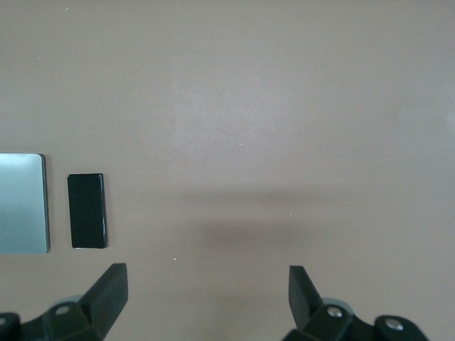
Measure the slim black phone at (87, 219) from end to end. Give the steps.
Real span ~ 15.4 cm
Endpoints: (85, 174), (89, 247)
Apparent span = sqrt((89 - 85)**2 + (247 - 174)**2) = 73 px
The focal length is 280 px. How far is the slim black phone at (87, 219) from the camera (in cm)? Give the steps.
Distance from the camera = focal length * real span / apparent span = 280 * 15.4 / 73 = 59.1 cm
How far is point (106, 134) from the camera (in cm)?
56.2
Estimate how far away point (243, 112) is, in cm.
55.1
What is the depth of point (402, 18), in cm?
52.8
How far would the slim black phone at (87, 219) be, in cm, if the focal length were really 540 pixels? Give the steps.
Distance from the camera = focal length * real span / apparent span = 540 * 15.4 / 73 = 113.9 cm
